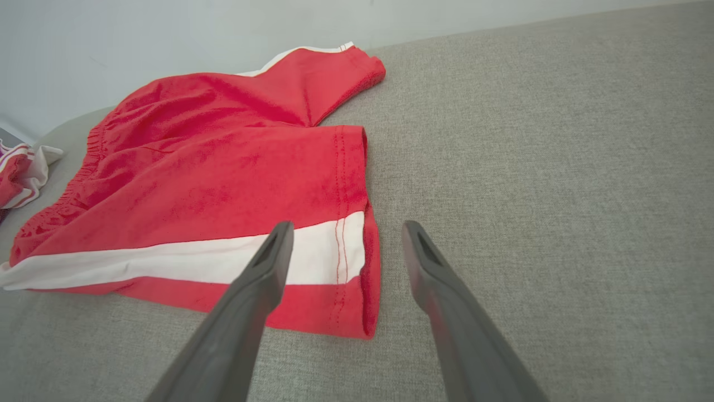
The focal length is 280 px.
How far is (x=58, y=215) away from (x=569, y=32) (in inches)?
18.48

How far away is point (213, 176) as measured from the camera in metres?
0.201

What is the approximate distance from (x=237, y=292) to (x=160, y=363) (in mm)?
143

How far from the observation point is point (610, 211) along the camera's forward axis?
0.471 feet

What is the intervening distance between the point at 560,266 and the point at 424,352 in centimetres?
8.1

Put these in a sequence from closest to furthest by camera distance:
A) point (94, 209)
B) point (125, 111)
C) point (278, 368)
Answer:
point (278, 368) < point (94, 209) < point (125, 111)

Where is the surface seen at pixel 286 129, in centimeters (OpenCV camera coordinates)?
(-5.0, -5.0, 19.9)

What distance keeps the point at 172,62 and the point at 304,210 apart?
539 mm

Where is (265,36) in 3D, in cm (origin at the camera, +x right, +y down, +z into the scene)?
(-15.1, -27.4, 45.3)

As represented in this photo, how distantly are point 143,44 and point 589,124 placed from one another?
672mm

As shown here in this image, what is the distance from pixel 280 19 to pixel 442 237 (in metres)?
0.446

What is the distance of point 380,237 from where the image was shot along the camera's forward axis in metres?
0.164

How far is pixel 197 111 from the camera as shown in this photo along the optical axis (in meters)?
0.271

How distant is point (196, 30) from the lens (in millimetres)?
457

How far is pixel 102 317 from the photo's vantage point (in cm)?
18.5

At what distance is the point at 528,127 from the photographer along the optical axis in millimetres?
184

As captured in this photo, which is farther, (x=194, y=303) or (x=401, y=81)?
(x=401, y=81)

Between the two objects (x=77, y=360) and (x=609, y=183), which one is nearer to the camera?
(x=609, y=183)

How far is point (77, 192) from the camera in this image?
223mm

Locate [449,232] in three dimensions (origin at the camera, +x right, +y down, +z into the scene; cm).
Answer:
(5.4, 1.9, 15.7)

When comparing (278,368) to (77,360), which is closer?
(278,368)

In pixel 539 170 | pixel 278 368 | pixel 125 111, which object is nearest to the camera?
pixel 278 368

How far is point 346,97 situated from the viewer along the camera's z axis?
0.239 metres
